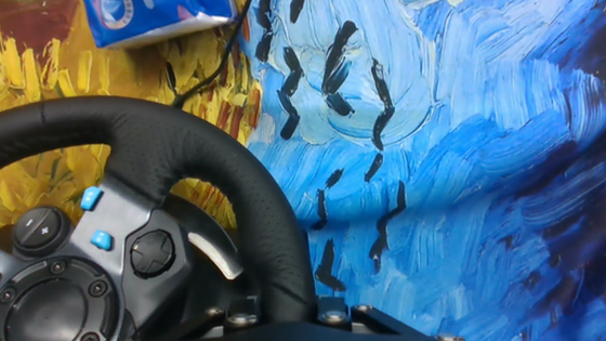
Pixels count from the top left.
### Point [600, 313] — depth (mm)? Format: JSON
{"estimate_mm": 409}

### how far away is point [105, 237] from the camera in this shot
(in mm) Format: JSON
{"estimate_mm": 264}

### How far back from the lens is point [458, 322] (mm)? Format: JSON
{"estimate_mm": 426}

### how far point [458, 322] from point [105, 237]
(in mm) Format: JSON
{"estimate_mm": 306}

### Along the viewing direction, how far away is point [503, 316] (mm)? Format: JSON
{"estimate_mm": 424}

